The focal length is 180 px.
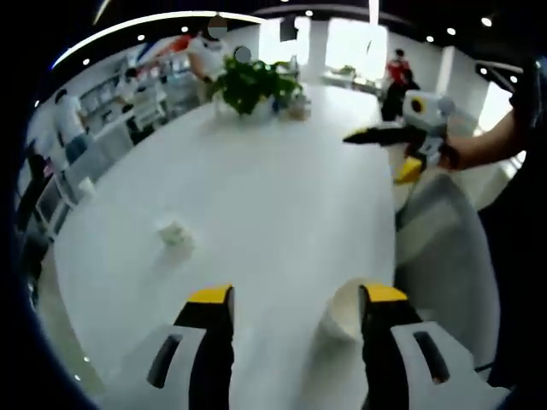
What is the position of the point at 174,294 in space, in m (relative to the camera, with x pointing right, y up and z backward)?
(-0.209, -0.149, -0.247)

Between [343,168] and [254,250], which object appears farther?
[343,168]

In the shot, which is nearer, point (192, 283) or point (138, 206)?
point (192, 283)

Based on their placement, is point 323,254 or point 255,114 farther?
point 255,114

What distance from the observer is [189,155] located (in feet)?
1.77

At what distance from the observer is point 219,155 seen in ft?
1.76

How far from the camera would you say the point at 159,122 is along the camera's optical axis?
76.05 inches

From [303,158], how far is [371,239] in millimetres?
308

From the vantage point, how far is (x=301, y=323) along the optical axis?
23.6 cm

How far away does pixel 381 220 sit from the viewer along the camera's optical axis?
1.229 feet

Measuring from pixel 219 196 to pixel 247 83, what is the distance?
0.45 m

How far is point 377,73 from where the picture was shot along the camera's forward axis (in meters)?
3.23

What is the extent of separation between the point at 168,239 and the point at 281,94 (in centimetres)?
72.9

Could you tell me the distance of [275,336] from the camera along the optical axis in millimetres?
221

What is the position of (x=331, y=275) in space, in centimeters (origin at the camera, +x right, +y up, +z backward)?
(6.5, -11.1, -29.1)

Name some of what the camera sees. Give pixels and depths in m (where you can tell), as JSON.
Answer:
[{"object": "big white oval desk", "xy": [256, 196], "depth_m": 0.412}, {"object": "bare forearm", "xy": [484, 146]}, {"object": "green leafy potted plant", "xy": [252, 84], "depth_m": 0.541}]

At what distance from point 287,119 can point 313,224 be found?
0.59 m

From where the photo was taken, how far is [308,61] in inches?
139.19
